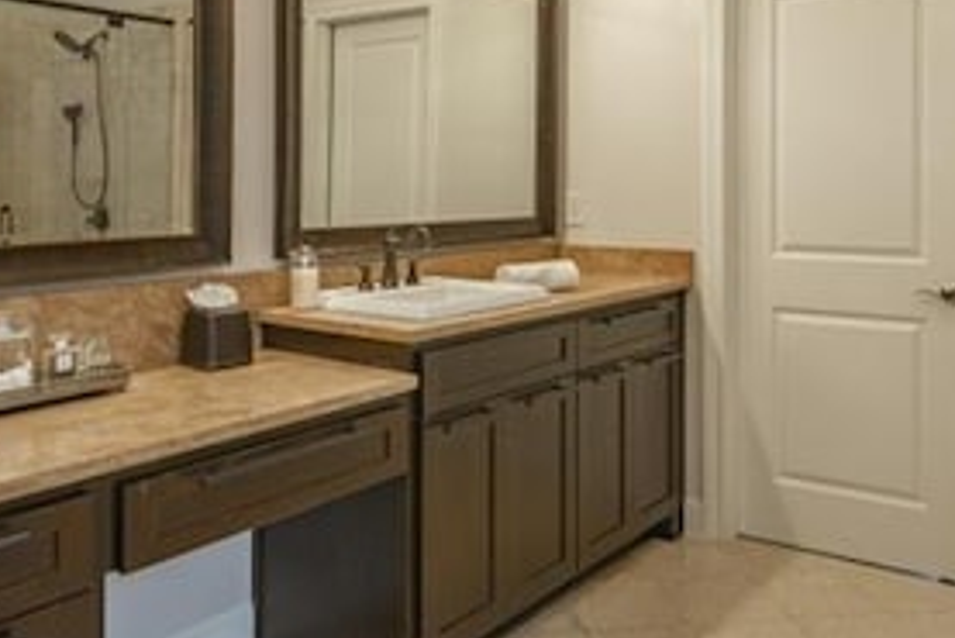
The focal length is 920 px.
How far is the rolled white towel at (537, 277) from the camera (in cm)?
310.9
